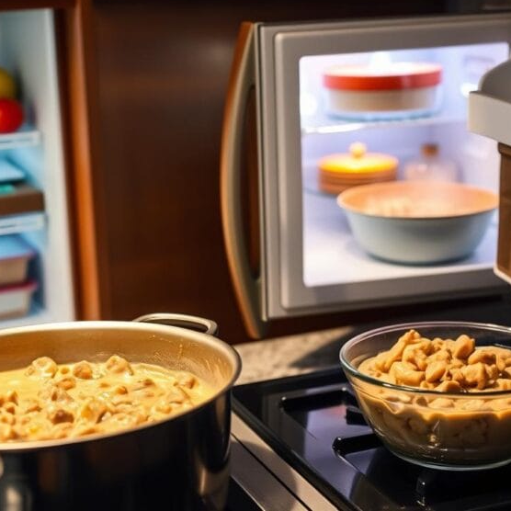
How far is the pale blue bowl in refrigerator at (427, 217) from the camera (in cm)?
166.9
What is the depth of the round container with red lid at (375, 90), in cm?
166.2
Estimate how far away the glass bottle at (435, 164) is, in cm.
182.1
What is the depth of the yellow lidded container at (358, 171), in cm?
176.4
